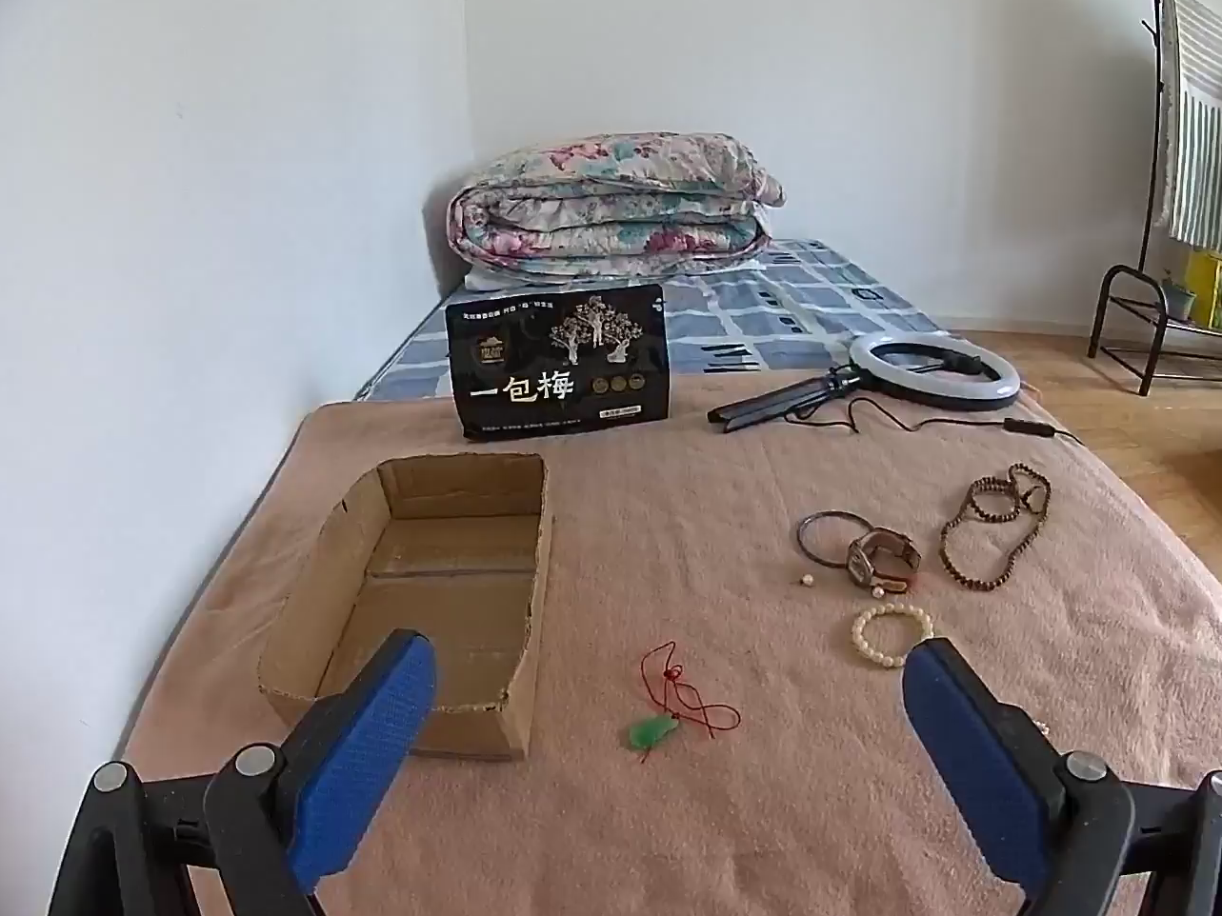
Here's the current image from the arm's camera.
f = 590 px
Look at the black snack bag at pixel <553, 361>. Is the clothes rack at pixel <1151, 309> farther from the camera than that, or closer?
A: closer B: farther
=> B
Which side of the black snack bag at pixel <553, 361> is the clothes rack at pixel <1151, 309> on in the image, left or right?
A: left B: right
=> B
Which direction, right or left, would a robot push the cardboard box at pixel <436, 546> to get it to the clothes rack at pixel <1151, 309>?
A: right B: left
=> A
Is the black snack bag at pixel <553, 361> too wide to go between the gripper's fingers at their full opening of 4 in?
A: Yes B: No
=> A
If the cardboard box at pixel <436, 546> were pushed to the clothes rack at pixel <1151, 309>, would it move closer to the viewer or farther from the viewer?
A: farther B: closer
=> A
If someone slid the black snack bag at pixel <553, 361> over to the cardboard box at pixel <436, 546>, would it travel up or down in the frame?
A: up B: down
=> B
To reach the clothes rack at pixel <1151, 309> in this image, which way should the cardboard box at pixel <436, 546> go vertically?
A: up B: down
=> A
